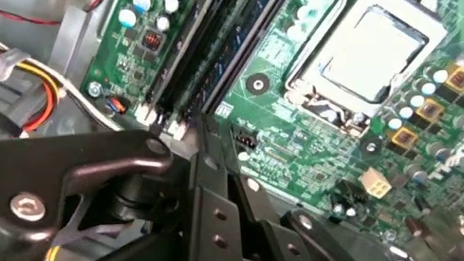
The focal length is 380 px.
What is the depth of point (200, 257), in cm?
7.8
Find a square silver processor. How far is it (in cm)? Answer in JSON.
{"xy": [383, 35], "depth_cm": 17.3}
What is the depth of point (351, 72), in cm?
18.3
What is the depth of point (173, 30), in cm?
17.5
